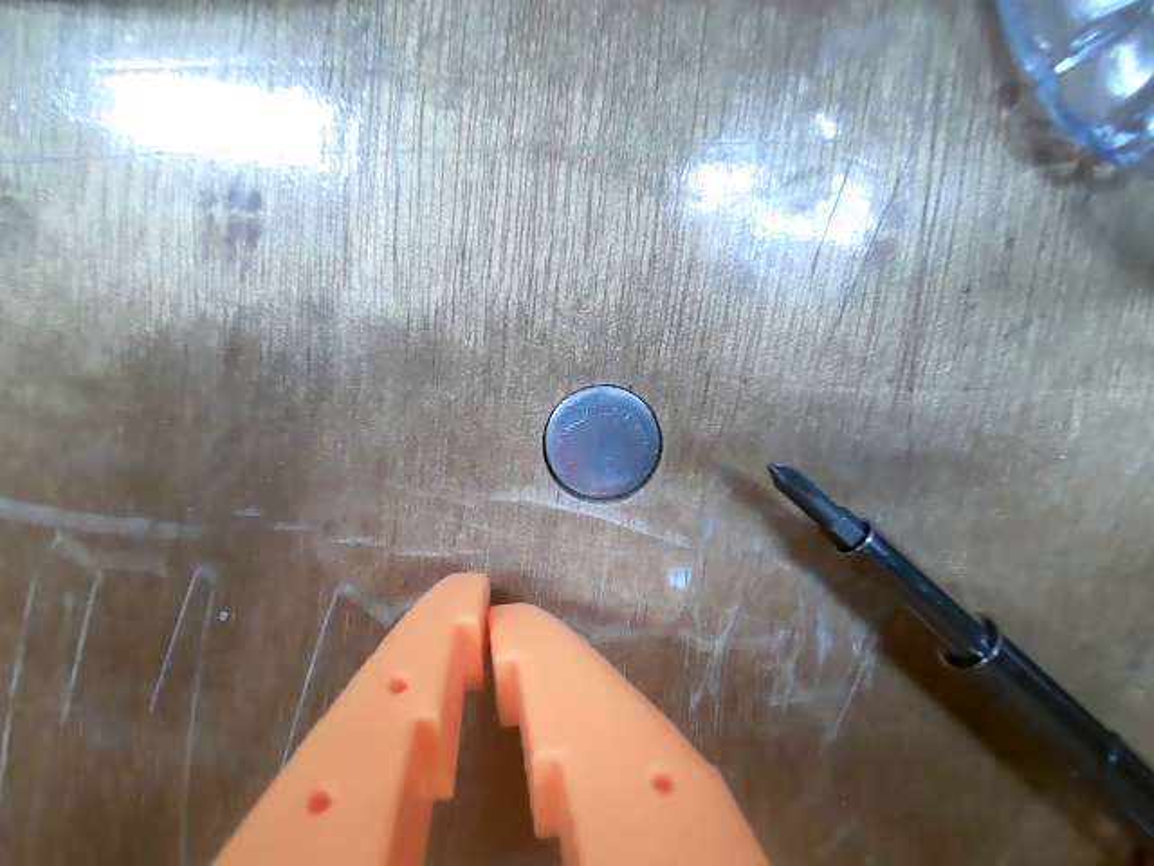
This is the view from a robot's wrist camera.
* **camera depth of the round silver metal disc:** 16 centimeters
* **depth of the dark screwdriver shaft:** 16 centimeters
